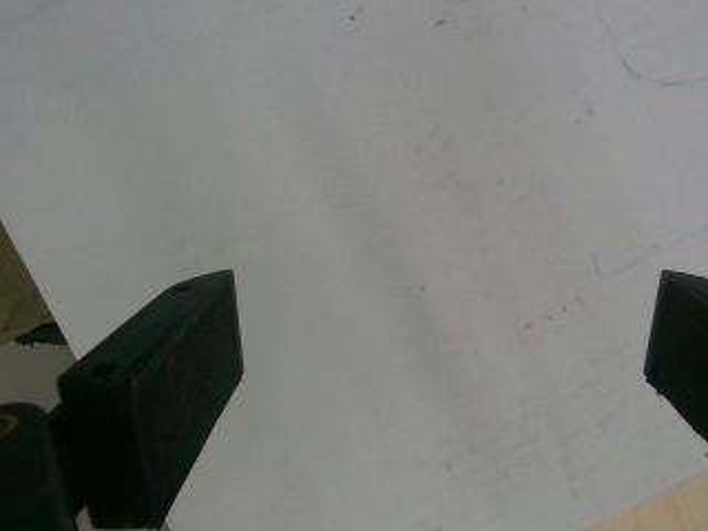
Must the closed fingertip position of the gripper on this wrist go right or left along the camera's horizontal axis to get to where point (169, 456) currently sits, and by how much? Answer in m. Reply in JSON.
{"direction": "left", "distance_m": 0.046}

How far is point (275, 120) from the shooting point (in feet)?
0.759

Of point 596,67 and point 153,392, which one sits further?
point 596,67

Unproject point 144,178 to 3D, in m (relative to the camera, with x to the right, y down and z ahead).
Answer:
(-0.097, -0.041, 0.235)

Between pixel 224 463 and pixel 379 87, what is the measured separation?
0.200 metres

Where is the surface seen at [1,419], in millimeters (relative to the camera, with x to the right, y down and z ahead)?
(-44, 19, 65)

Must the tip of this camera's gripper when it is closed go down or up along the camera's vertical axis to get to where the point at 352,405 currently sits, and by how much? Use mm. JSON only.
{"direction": "down", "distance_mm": 64}

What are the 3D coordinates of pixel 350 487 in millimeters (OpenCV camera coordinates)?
(-1, 113, 246)

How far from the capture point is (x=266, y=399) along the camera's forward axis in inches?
9.55

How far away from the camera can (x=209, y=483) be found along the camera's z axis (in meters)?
0.247

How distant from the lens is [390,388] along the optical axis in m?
0.241

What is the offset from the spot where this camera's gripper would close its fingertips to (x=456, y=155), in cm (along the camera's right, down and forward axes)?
(3.1, -6.0, 12.0)

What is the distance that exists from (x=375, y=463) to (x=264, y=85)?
193 mm

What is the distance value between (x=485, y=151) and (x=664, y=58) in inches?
4.05

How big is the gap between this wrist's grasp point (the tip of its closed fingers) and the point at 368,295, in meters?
0.127

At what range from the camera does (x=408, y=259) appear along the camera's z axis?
236 mm

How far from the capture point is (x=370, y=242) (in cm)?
23.5

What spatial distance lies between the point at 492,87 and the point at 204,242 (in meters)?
0.158

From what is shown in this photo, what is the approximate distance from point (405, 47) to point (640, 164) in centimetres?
13.1

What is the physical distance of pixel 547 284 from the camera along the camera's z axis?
0.236 m

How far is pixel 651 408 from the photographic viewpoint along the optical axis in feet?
0.788

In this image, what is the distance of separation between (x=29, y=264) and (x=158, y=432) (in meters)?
0.210

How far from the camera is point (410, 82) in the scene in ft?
0.750

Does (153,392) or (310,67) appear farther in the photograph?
(310,67)

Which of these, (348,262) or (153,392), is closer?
(153,392)
